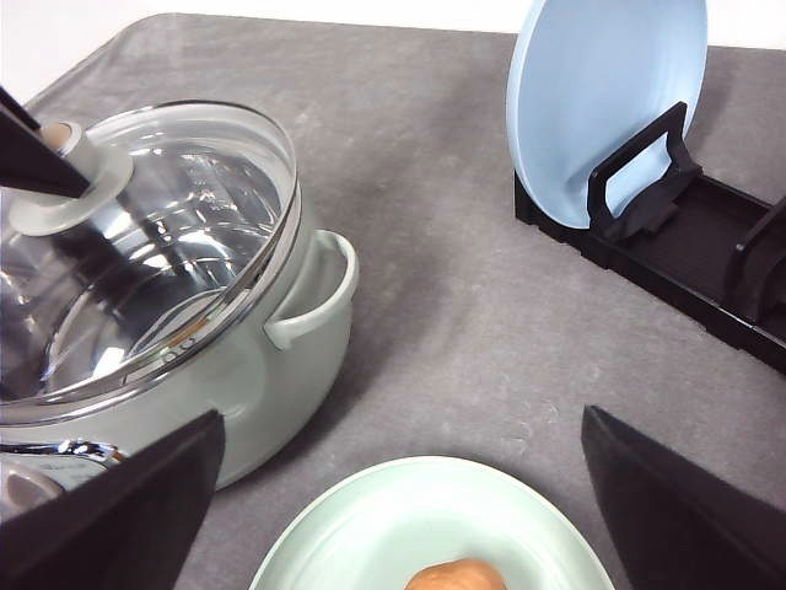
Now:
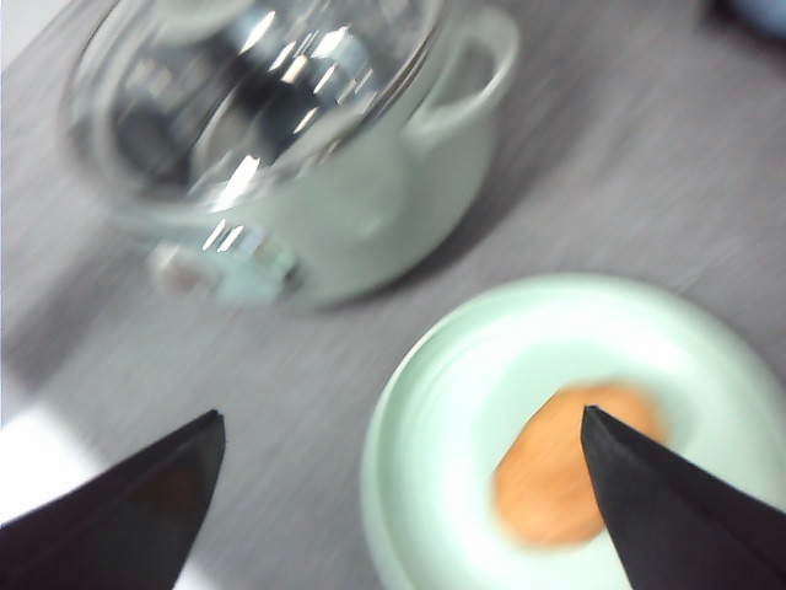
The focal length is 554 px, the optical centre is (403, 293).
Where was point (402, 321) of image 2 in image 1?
[267, 506]
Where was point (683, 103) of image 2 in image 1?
[504, 288]
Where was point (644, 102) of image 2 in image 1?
[474, 287]
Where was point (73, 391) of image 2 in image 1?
out of view
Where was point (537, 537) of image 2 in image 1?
out of view
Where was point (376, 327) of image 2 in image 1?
[241, 515]
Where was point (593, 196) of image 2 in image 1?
[439, 370]
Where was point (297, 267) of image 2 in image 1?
hidden
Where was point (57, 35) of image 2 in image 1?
out of view
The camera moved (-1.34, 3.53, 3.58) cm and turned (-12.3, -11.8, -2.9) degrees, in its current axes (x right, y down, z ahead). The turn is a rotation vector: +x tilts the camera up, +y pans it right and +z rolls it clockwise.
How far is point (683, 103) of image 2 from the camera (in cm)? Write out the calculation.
Match in image 1: (504, 288)
Lens distortion: small
Corrected for the turn = (504, 288) rotated by (12.3, 11.8, 2.9) degrees = (636, 171)
Shift in y = 171 - 103 = 68 px
Pixels from centre = 171 - 293 = -122 px
Depth = (focal length * move down - pixels from centre * move ahead) / shift = (554 * 3.53 - (-122) * 3.58) / 68 = (1955.62 - (-436.76)) / 68 = 2392.38 / 68 = 35.2 cm
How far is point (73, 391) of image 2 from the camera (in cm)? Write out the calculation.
Match in image 1: out of view, so can't triangulate
Depth ~ 41.8 cm
